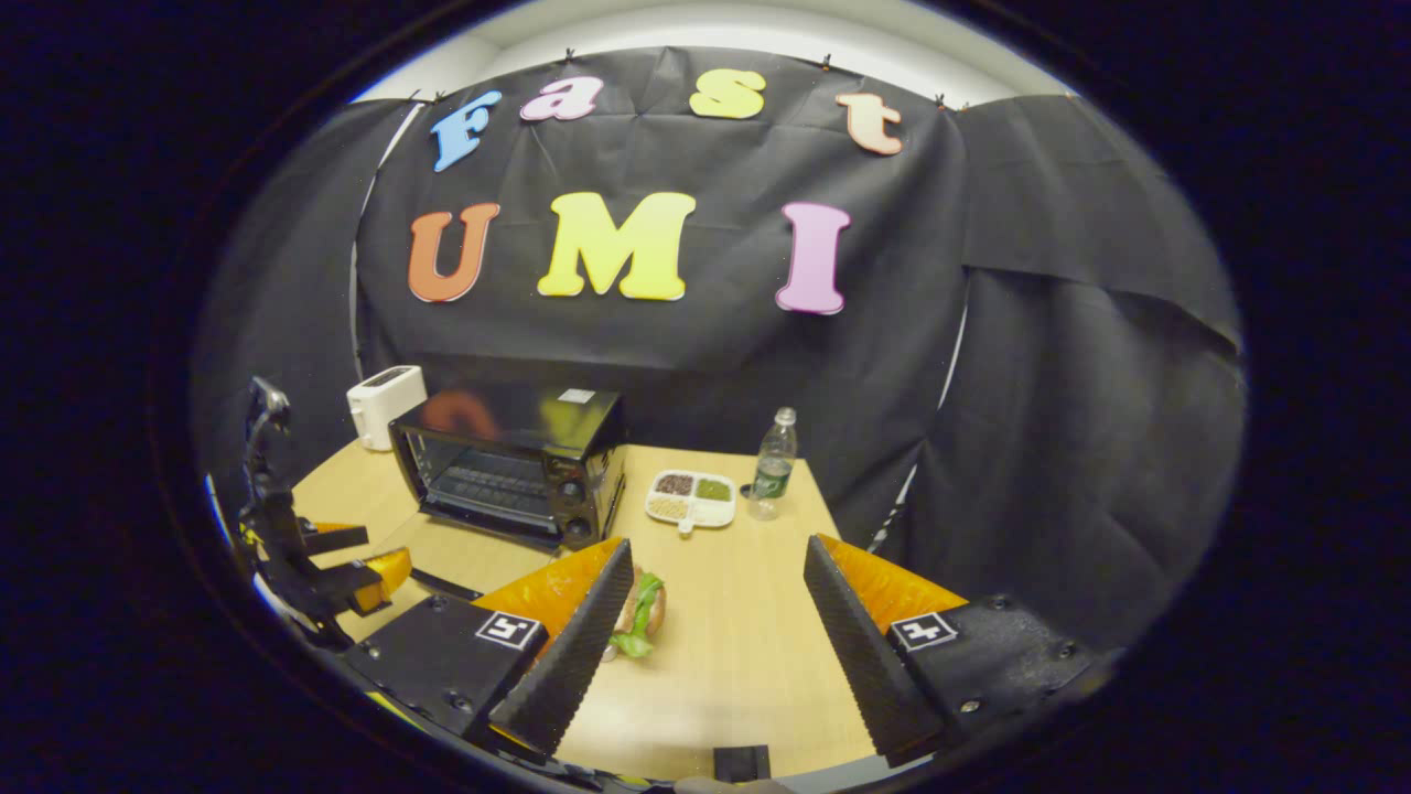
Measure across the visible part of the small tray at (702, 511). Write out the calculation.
Physical size: about 15.2 cm
Edges: (646, 499), (734, 509)
Size in the image = sqrt((734 - 646)^2 + (509 - 499)^2) = 89 px
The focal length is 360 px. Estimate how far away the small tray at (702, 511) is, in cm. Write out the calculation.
Distance = focal length * physical size / size in the image = 360 * 15.2 / 89 = 61.5 cm
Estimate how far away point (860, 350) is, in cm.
80.6
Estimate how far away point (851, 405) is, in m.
0.85
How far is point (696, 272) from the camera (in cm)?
75.8
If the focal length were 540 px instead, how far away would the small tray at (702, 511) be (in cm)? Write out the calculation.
Distance = focal length * physical size / size in the image = 540 * 15.2 / 89 = 92.2 cm
